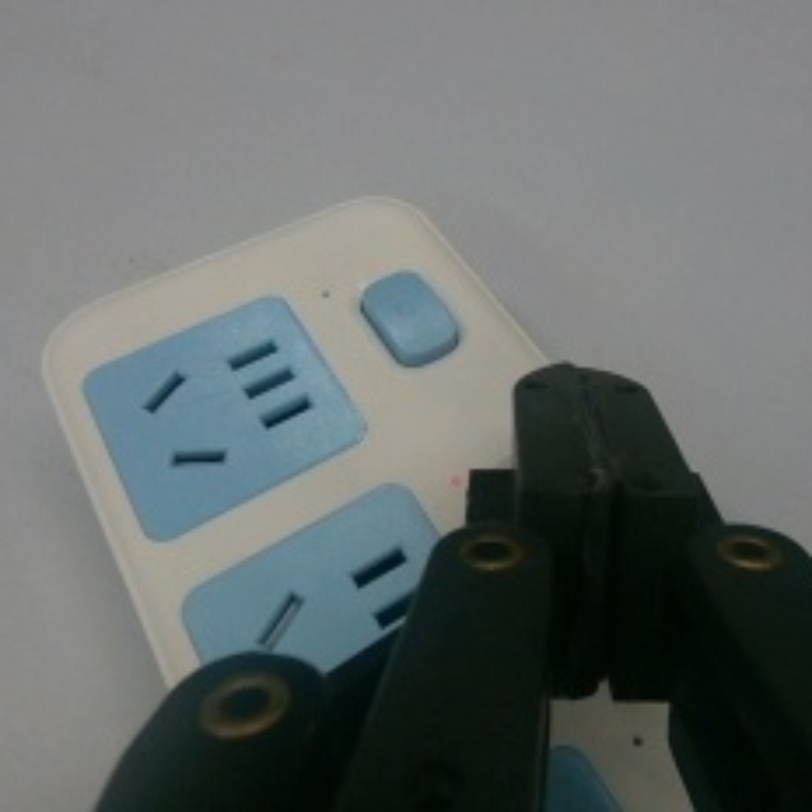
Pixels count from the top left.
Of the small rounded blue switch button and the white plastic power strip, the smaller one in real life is the small rounded blue switch button.
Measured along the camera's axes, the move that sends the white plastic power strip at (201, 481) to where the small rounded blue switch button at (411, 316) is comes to 2.8 centimeters to the right, 2.5 centimeters up and 1.7 centimeters forward.
